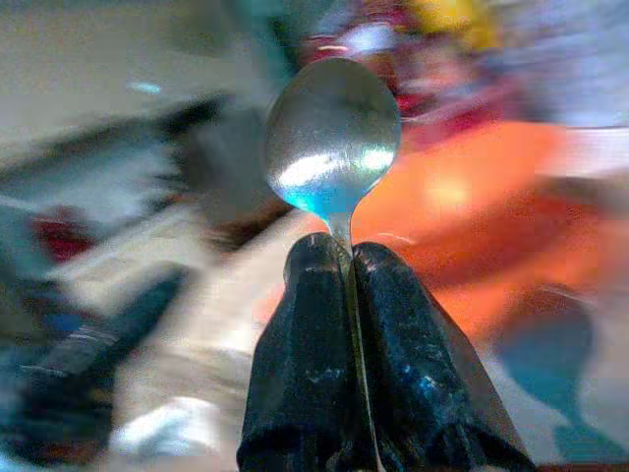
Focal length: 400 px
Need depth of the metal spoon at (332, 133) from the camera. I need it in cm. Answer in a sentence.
The z-distance from the camera to the metal spoon at (332, 133) is 12.0 cm.
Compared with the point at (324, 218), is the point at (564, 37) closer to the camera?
Nope
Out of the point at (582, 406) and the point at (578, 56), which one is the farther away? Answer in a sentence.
When the point at (582, 406) and the point at (578, 56) are compared by camera distance, the farther is the point at (578, 56).
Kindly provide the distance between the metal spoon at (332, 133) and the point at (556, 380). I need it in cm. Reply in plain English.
Straight-line distance, the metal spoon at (332, 133) to the point at (556, 380): 16.9 cm.
